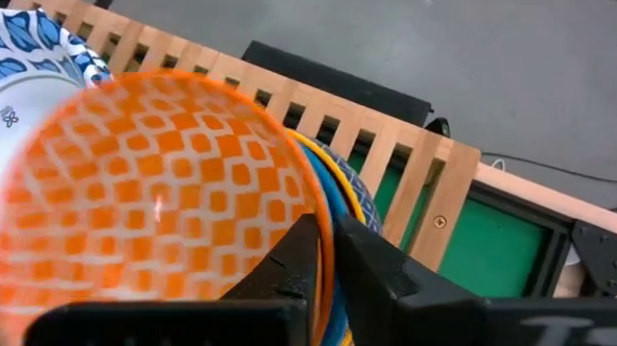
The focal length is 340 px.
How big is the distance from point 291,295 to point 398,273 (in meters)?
0.02

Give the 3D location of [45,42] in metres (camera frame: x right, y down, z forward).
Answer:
(-0.193, -0.096, 0.246)

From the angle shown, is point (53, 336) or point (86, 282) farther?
point (86, 282)

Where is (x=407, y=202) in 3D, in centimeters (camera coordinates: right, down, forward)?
(7.0, 2.1, 24.4)

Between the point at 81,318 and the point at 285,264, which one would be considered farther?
the point at 285,264

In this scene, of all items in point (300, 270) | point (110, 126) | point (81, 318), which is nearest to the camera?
point (81, 318)

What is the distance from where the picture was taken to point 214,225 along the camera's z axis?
0.15m

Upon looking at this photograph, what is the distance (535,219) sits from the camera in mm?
273

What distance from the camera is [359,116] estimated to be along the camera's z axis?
0.26 meters

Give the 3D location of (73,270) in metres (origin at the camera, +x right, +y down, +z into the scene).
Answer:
(-0.097, 0.040, 0.137)

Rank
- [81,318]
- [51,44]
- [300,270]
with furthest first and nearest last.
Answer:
1. [51,44]
2. [300,270]
3. [81,318]

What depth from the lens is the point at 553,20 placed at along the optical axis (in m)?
1.06

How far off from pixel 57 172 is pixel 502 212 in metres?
0.30

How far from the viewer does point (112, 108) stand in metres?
0.13

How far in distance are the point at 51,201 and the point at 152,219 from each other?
0.127 feet

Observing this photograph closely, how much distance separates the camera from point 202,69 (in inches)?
11.14

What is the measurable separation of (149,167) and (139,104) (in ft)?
0.09

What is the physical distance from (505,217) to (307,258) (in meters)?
0.26

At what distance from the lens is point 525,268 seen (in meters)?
0.27

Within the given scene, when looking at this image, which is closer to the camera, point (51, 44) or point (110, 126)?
point (110, 126)

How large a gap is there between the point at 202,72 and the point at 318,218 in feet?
0.75

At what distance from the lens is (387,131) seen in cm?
25.9

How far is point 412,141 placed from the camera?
0.26m
